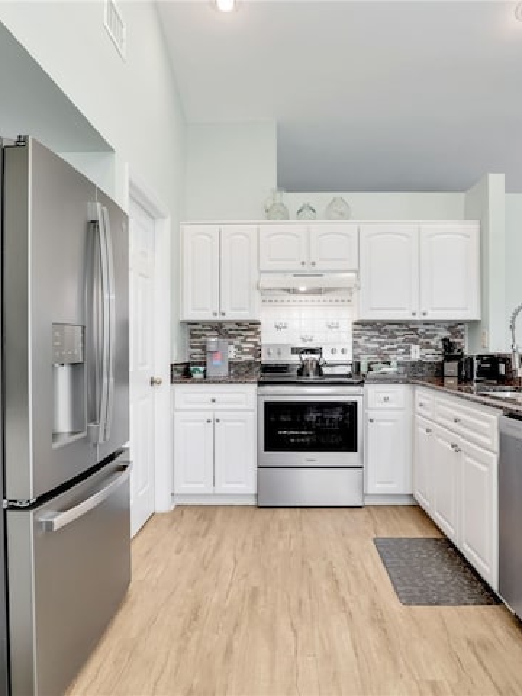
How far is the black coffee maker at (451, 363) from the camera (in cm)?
360.4
